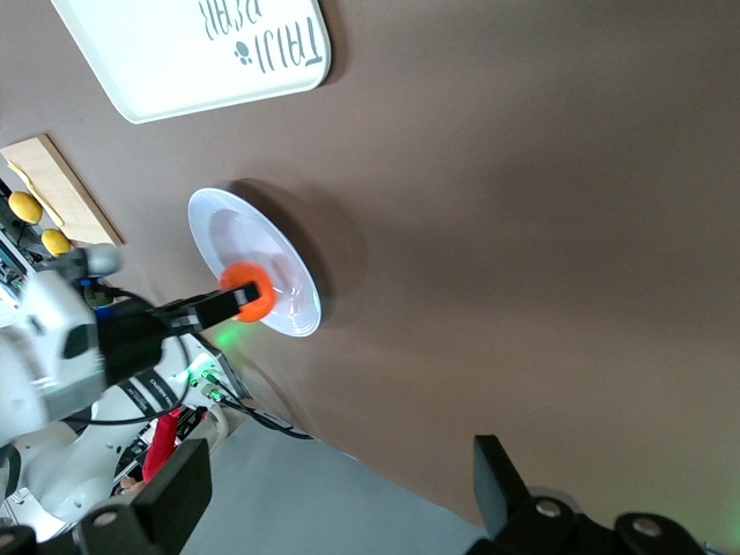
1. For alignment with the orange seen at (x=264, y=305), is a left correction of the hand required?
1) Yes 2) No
1
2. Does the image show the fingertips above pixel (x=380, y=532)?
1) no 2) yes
2
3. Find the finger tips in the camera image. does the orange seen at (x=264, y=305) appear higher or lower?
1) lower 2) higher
2
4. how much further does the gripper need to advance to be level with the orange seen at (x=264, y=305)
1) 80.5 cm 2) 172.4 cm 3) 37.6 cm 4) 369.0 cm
3
